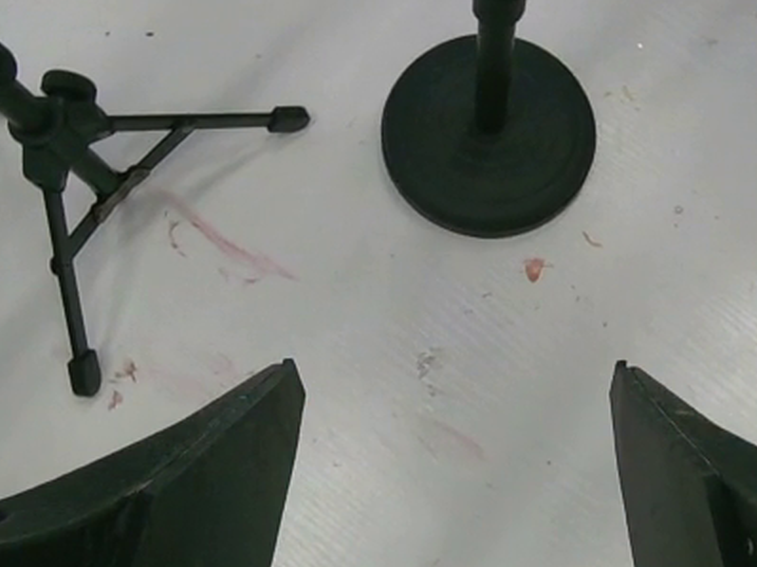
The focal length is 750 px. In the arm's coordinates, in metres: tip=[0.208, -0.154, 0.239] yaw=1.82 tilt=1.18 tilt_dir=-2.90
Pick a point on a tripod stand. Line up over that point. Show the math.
Tripod stand: pixel (61, 122)
Where the gripper would land: (460, 468)
Gap right in the picture ≈ -0.167 m
Gap up in the picture ≈ 0.133 m
Picture right, in the arm's axes = (cos(yaw), sin(yaw)) = (cos(1.82), sin(1.82)) = (-0.247, 0.969)
Picture up, in the arm's axes = (-sin(yaw), cos(yaw)) = (-0.969, -0.247)
Move = gap right · picture right + gap up · picture up = -0.167 · (-0.247, 0.969) + 0.133 · (-0.969, -0.247) = (-0.088, -0.195) m
New position = tip + move = (0.208, -0.154) + (-0.088, -0.195) = (0.120, -0.349) m
Length of the move = √((-0.088)² + (-0.195)²) = 0.214 m
Lined up before the move (within 0.02 m)? 0.214 ≥ 0.02, so no
